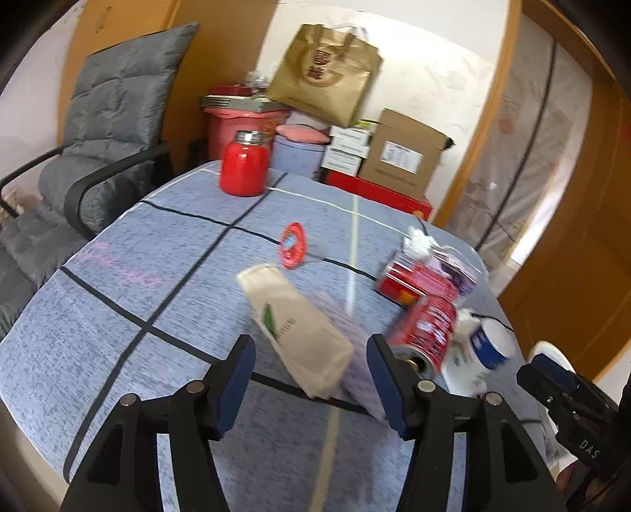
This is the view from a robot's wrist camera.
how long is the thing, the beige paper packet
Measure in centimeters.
9
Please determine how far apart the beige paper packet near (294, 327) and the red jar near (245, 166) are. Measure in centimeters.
30
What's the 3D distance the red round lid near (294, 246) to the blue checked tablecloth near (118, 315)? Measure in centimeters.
18
